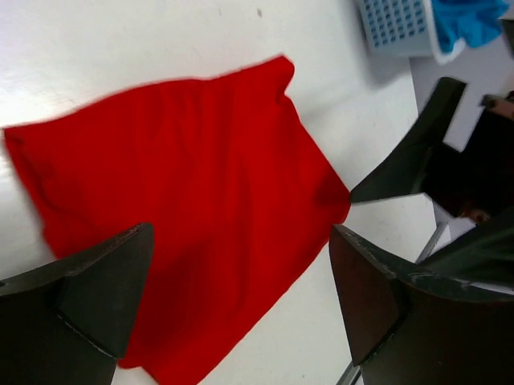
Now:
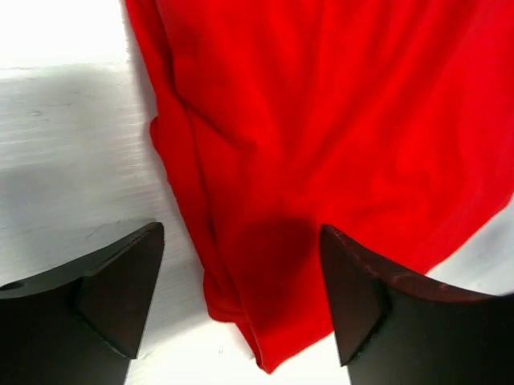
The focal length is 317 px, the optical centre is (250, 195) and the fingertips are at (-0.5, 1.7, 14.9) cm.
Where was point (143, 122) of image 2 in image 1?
[36, 232]
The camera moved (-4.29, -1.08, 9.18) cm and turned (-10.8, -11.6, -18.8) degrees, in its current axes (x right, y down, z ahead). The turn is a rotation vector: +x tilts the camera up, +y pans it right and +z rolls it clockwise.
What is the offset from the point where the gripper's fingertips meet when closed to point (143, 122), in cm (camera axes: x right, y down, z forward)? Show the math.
Same point in image 1: (36, 232)
Lens distortion: too large to triangulate
Estimated depth ≈ 13.4 cm
Right of the camera = (x − centre x) × depth / focal length = (143 − 250) × 13.4 / 317 = -4.5 cm
Down from the camera = (y − centre y) × depth / focal length = (122 − 195) × 13.4 / 317 = -3.1 cm
Offset = (right, down, depth) − fingertips = (-4.5, -3.1, 13.4) − (-0.5, 1.7, 14.9) = (-4.0, -4.8, -1.5) cm
Between the fingers? no
